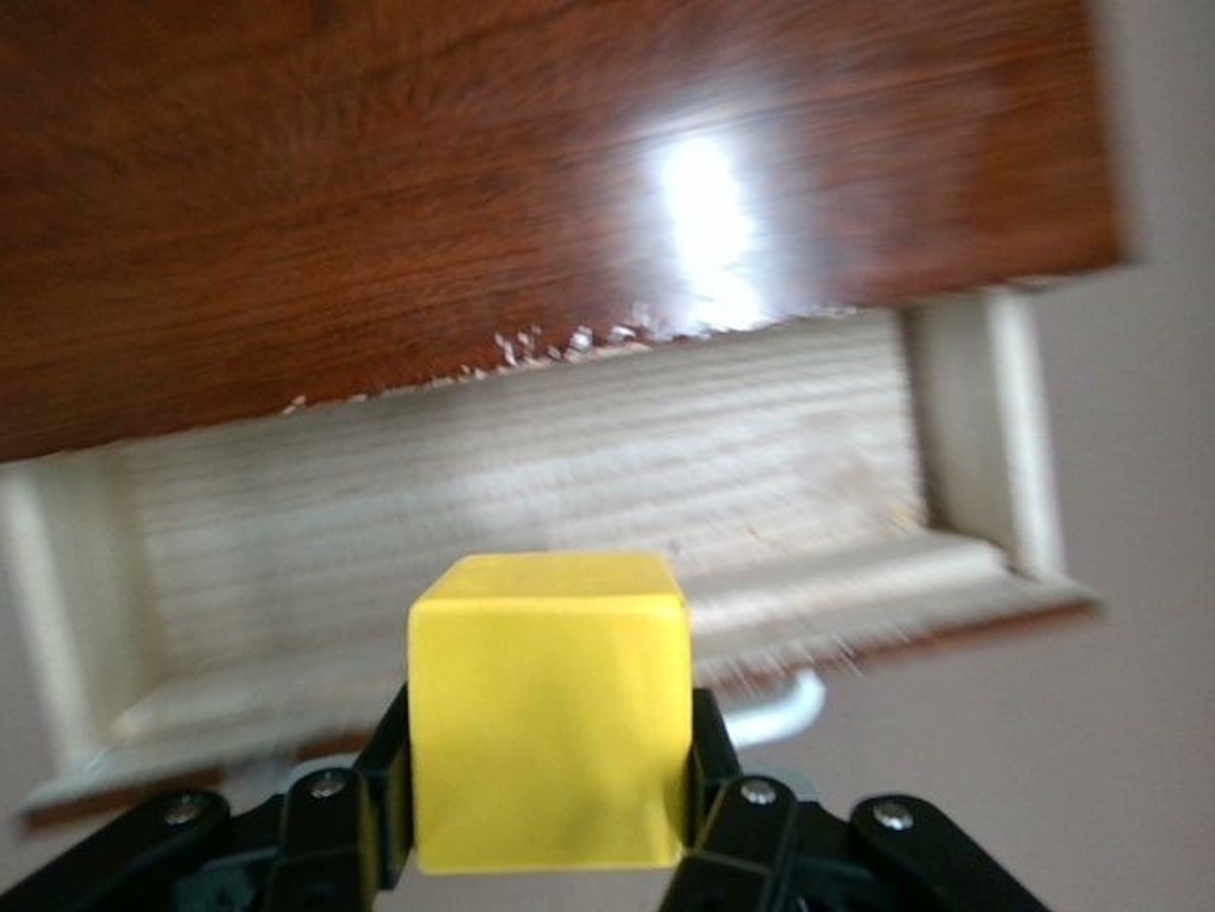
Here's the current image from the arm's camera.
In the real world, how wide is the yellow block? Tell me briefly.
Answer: Something like 2.0 inches.
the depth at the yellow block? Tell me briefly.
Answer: About 5.3 inches from the camera.
